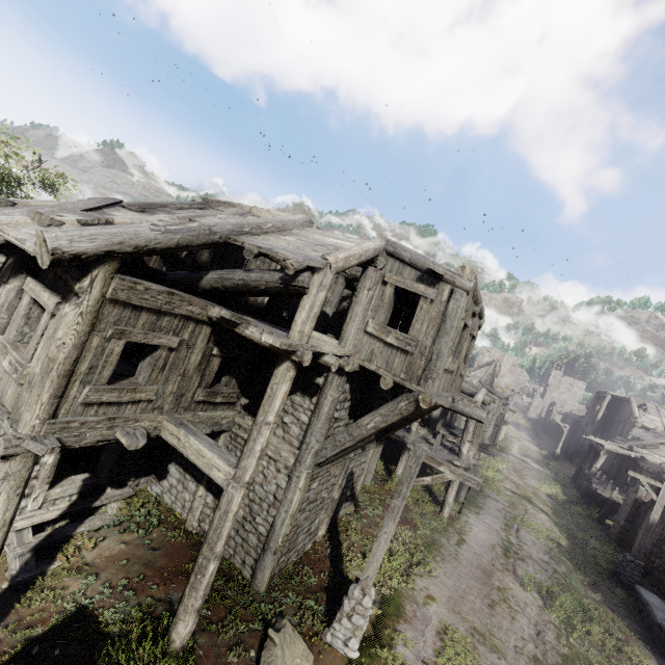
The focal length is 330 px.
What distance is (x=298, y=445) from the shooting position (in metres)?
8.41

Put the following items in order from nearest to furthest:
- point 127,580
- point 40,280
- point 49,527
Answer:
point 40,280 < point 127,580 < point 49,527

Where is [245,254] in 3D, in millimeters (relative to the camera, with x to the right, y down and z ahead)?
(-1773, -1603, 6793)

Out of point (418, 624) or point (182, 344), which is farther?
point (418, 624)

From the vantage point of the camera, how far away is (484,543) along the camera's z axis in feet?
43.0

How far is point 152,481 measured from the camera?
10359 mm

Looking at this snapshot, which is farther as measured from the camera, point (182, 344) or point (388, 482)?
point (388, 482)

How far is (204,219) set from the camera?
8.55 metres

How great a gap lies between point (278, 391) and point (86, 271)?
12.3ft

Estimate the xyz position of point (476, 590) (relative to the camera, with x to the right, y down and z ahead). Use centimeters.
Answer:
(448, 804, 1036)

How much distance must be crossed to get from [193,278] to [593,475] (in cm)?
3460

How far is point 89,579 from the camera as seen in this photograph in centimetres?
735

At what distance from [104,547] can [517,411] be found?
266ft

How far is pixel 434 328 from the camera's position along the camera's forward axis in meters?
7.53

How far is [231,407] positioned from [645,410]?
54.8 meters

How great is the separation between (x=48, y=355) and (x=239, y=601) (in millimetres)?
6857

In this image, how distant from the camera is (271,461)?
8.66 m

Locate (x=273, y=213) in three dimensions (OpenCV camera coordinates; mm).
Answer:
(-1756, -3559, 9945)

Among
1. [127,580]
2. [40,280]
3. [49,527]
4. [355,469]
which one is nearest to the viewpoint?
[40,280]

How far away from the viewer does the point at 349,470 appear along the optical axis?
11.1m

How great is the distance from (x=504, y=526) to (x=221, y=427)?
14.3 m

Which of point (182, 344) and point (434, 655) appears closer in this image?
point (182, 344)

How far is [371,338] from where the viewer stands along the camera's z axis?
8.17 m
